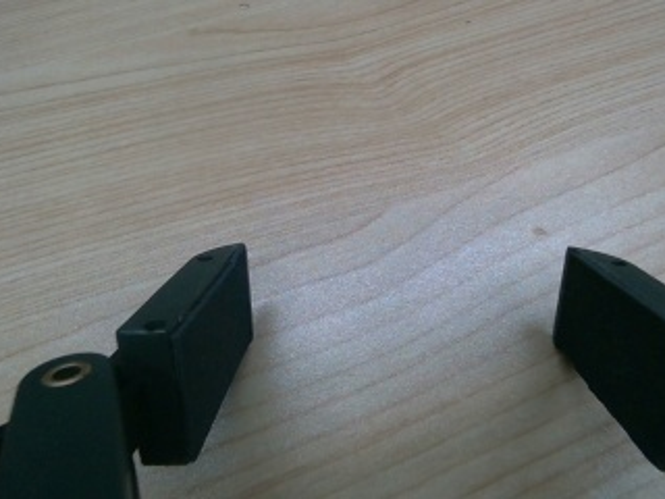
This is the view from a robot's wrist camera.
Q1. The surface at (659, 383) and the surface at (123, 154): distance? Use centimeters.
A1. 14.4 centimeters

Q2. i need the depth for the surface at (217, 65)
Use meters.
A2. 0.157 meters

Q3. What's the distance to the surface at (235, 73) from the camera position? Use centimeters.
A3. 15.5 centimeters

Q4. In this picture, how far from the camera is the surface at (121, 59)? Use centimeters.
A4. 16.1 centimeters

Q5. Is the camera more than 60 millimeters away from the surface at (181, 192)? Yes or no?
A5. Yes

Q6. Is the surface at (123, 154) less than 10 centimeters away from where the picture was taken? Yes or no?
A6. No

